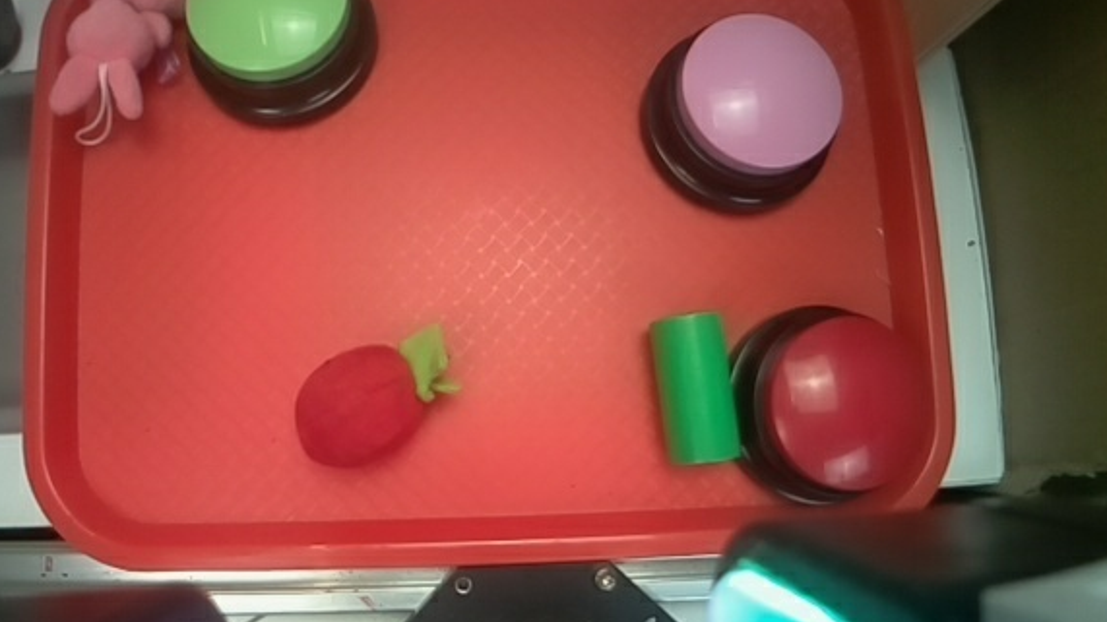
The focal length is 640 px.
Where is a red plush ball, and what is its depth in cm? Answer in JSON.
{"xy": [363, 404], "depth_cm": 25.7}
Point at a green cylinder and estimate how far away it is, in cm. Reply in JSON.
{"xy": [693, 388], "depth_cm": 26.4}
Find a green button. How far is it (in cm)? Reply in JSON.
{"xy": [268, 4], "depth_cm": 26.2}
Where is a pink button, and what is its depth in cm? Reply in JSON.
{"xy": [759, 95], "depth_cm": 26.7}
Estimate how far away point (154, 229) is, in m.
0.29
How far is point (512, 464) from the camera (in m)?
0.29
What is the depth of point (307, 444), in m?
0.27
